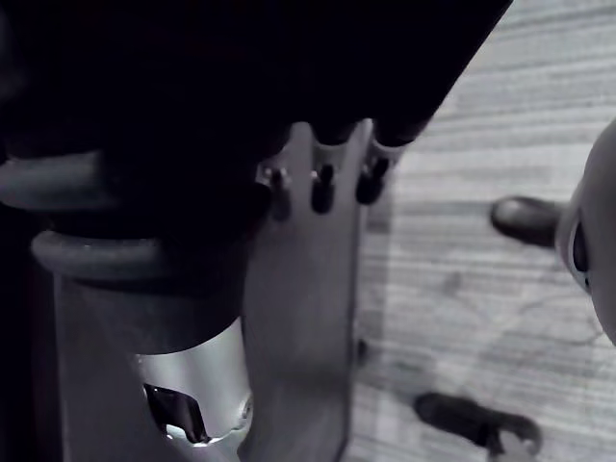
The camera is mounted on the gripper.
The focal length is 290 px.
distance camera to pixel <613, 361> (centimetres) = 46.2
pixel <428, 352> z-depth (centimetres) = 57.8
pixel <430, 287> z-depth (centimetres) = 57.0
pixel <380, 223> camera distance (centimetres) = 60.3
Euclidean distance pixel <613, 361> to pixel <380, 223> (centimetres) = 43.9
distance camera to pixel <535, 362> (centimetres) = 50.7
